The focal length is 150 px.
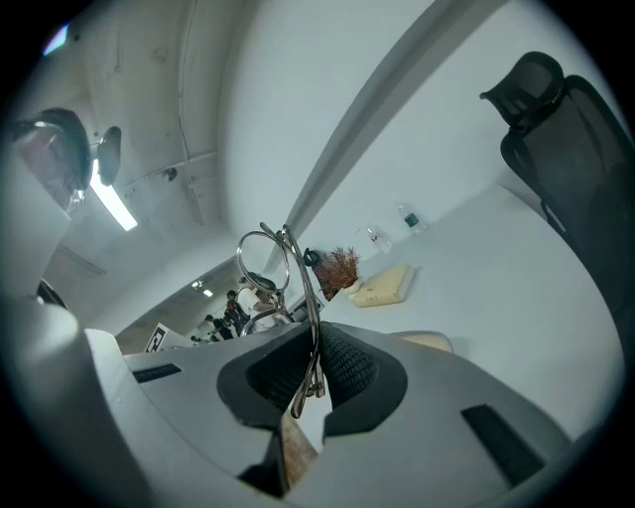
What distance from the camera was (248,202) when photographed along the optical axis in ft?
5.55

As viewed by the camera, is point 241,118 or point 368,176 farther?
point 241,118

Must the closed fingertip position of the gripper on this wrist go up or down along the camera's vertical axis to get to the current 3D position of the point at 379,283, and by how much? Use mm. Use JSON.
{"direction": "down", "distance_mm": 70}

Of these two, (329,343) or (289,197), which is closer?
(329,343)

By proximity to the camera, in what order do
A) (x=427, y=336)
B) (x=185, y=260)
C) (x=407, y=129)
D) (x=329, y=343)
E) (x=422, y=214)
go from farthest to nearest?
(x=185, y=260) > (x=422, y=214) > (x=407, y=129) > (x=427, y=336) > (x=329, y=343)

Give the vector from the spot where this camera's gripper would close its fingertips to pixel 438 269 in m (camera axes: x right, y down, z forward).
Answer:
(0.376, 0.006, 0.281)

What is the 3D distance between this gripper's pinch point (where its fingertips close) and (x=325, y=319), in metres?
0.67

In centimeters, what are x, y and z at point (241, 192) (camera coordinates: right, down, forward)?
(-95.5, -71.6, 168.2)

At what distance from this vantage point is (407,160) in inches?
24.92

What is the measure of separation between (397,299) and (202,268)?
9.984ft

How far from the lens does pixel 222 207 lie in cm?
247.4

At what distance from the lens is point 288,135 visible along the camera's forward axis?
0.85m

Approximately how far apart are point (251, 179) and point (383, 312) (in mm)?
1611

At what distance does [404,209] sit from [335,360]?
0.89m

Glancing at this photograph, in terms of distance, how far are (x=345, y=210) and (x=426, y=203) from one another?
0.54 metres

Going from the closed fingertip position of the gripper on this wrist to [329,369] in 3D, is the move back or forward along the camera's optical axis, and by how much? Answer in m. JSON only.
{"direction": "back", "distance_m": 0.020}

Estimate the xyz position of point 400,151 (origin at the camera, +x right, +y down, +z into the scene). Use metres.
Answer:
(0.422, -0.510, 0.630)

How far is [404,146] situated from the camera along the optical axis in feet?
1.98

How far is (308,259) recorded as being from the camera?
1.49 m

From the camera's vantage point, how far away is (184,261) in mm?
2194

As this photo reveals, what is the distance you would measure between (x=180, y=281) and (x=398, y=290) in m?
3.13

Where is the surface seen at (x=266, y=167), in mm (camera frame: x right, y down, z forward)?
(-444, -715, 1152)

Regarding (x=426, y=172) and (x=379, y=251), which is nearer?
(x=426, y=172)

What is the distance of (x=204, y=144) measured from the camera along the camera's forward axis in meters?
1.38

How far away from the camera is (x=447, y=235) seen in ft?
1.58

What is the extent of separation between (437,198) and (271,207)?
134.1cm

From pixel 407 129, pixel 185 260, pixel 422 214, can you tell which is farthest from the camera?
pixel 185 260
